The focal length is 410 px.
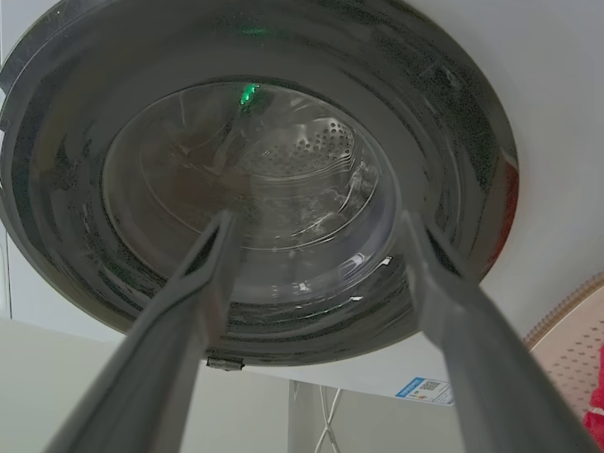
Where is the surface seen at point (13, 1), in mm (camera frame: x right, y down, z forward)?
(-218, -169, 296)

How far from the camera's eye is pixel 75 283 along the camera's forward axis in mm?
460

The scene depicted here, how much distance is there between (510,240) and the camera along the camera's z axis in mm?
462

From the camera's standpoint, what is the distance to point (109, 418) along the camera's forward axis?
6.6 centimetres

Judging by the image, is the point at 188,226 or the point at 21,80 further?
the point at 188,226

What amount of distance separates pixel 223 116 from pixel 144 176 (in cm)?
10.5

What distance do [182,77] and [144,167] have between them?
0.13 meters

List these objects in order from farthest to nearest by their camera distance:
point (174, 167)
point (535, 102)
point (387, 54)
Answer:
1. point (174, 167)
2. point (535, 102)
3. point (387, 54)

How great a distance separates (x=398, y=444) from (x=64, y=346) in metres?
0.91

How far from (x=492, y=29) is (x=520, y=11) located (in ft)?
0.08

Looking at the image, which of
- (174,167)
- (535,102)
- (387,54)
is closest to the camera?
(387,54)

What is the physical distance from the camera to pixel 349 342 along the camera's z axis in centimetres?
53.1

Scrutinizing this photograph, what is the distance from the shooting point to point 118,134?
0.35m

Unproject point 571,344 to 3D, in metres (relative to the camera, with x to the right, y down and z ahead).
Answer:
(0.306, 0.134, 0.460)

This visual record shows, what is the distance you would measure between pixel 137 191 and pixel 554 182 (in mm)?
429

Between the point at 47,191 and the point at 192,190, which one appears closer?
the point at 47,191

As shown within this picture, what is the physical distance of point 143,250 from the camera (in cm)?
47.0

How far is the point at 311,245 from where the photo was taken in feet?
1.67

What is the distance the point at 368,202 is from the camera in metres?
0.46

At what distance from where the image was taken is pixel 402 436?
915 millimetres

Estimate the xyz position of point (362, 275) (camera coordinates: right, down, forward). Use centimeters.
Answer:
(7.0, 5.6, 48.2)

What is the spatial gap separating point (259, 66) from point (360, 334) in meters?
0.35

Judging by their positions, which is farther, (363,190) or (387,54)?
(363,190)
